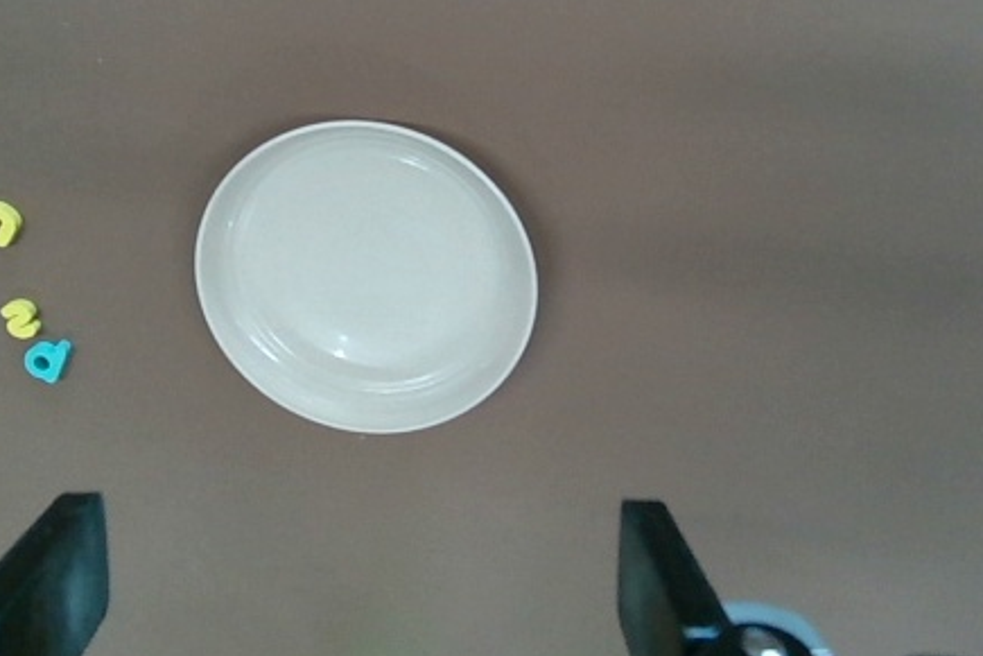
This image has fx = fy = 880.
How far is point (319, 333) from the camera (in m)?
0.538
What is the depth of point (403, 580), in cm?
60.9
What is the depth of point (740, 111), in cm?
46.3
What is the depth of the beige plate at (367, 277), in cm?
51.4
